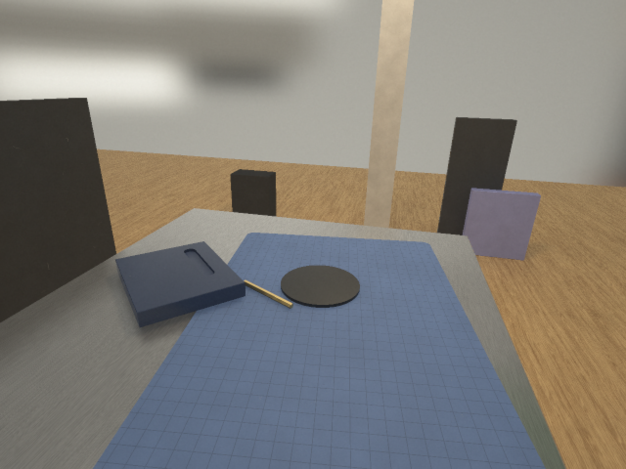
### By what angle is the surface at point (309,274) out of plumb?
approx. 90°

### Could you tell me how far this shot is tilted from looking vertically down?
approx. 68°

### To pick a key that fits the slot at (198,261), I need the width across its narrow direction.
approx. 0.6 inches

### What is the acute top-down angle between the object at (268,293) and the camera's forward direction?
approx. 51°

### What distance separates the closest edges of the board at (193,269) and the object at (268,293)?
approx. 0.3 inches

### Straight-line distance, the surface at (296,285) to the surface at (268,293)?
approx. 1.5 inches

